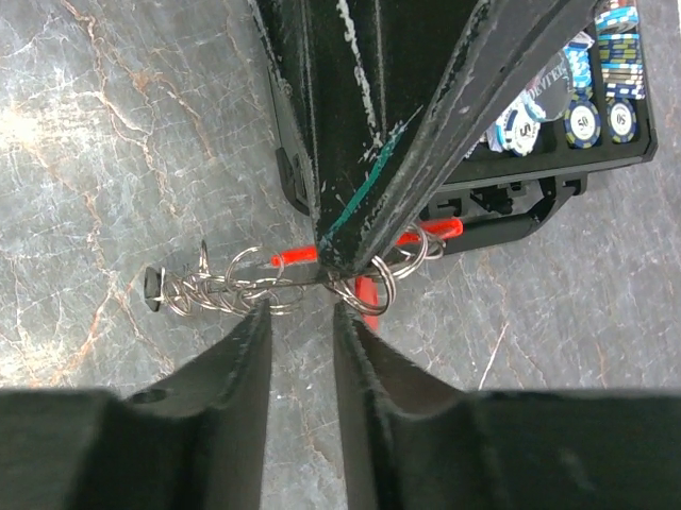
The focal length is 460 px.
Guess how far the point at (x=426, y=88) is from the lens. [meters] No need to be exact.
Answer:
It's 0.09 m away.
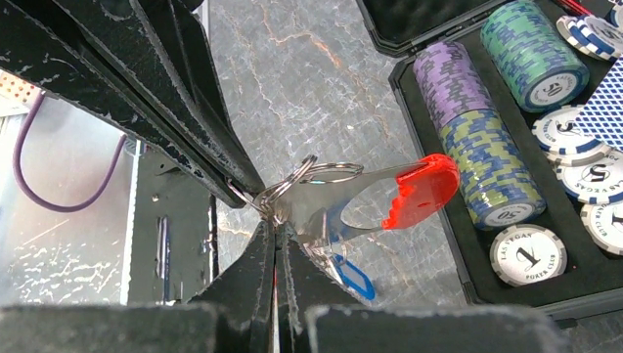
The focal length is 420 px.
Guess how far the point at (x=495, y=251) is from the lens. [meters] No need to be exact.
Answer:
It's 0.26 m away.
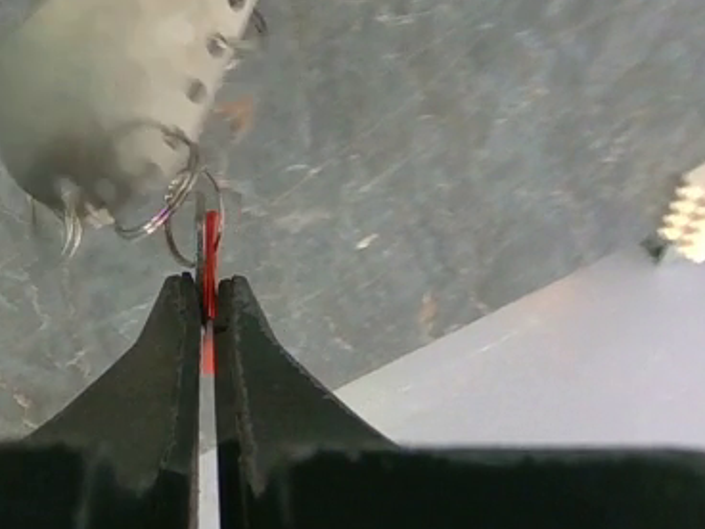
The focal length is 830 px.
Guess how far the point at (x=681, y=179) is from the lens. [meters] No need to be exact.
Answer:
It's 0.52 m away.
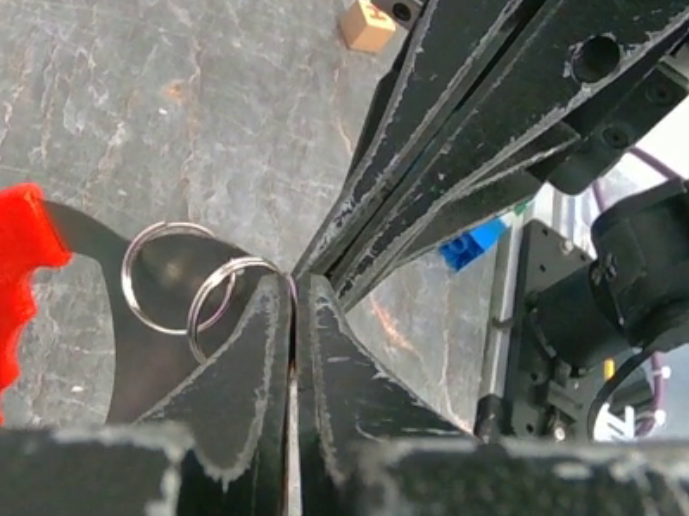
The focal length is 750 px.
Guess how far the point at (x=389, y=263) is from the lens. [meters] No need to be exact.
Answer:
It's 0.16 m away.
